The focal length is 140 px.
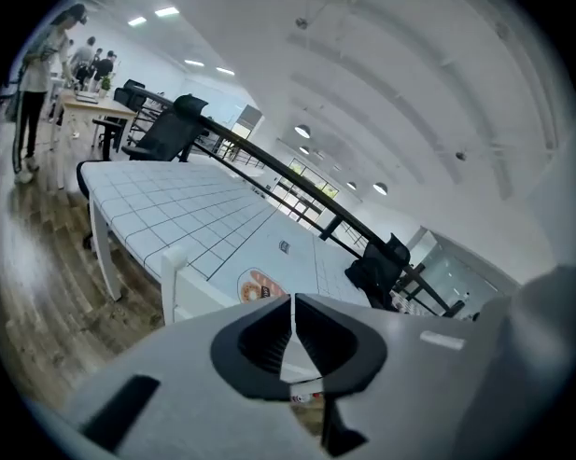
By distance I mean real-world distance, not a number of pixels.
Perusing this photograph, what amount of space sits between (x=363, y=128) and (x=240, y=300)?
4.980m

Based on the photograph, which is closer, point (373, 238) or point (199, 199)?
point (199, 199)

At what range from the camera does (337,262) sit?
0.819 meters

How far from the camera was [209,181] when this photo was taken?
64.5 centimetres

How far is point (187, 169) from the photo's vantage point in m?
0.592

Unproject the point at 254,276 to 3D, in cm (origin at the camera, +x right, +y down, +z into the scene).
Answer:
(-8.9, 12.5, 36.2)

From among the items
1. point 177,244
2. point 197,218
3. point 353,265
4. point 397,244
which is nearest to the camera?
point 177,244

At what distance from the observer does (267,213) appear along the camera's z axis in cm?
78.1

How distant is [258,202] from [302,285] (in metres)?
0.559

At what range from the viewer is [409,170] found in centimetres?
347.5

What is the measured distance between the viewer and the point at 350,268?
76.4cm

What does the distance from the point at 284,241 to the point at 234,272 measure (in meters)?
0.327

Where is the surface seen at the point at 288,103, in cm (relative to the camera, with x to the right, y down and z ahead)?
(1.9, -427.0, 378.9)

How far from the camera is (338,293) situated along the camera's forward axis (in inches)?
21.28

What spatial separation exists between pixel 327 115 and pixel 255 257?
513.9 cm

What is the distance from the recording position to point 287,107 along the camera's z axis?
156.11 inches

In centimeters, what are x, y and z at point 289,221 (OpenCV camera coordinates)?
(1.2, -5.4, 90.0)

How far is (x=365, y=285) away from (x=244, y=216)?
723 millimetres

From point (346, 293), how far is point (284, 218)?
21.52 inches

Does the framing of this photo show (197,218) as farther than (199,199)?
No

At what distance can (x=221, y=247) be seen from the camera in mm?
370

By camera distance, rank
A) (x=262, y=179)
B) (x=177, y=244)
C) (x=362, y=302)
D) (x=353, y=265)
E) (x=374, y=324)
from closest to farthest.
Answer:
(x=374, y=324) < (x=177, y=244) < (x=362, y=302) < (x=353, y=265) < (x=262, y=179)

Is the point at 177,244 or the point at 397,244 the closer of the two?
the point at 177,244
